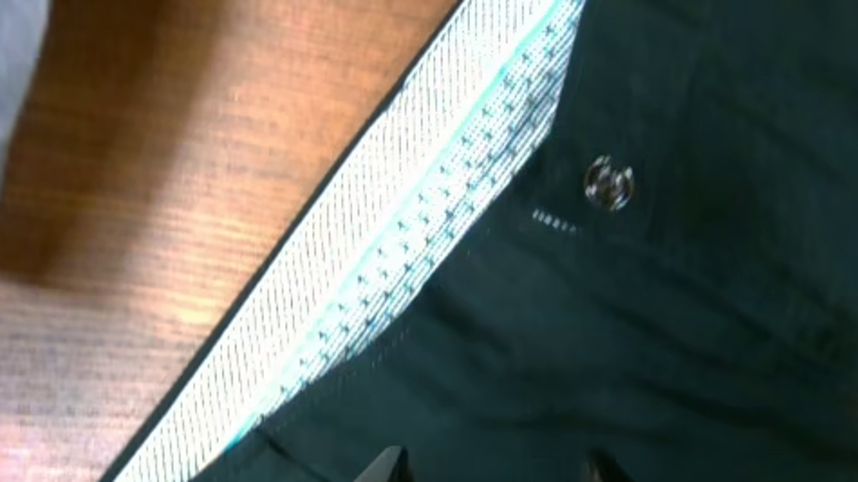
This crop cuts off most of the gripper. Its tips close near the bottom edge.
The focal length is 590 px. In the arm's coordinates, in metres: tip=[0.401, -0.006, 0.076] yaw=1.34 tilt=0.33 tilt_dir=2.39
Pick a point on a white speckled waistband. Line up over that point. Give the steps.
White speckled waistband: pixel (412, 250)
Spot straight below the gripper: (450, 328)
Error right in the picture ≈ -0.011 m
Error up in the picture ≈ 0.024 m
Picture right, in the arm's axes = (cos(yaw), sin(yaw)) = (cos(1.34), sin(1.34)) = (0.229, 0.973)
Picture up, in the arm's axes = (-sin(yaw), cos(yaw)) = (-0.973, 0.229)
Move = error right × picture right + error up × picture up = -0.011 × (0.229, 0.973) + 0.024 × (-0.973, 0.229) = (-0.026, -0.005) m
Target = tip + move = (0.401, -0.006) + (-0.026, -0.005) = (0.375, -0.011) m
Length of the move = √((-0.026)² + (-0.005)²) = 0.026 m
Lined up to begin with (within 0.02 m)? 0.026 ≥ 0.02, so no
